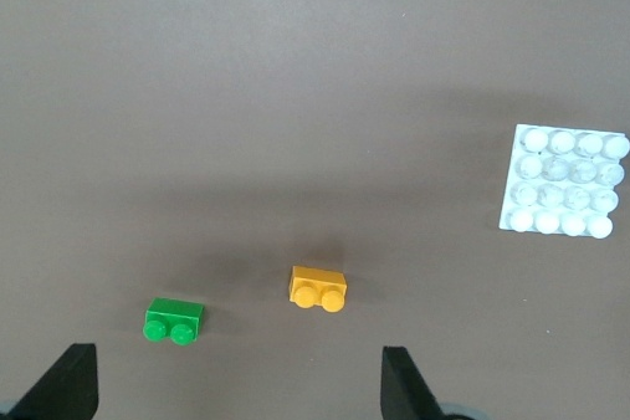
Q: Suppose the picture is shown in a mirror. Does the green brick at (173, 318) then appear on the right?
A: yes
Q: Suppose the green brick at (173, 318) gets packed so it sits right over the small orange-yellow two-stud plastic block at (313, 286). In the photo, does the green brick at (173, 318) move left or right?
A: right
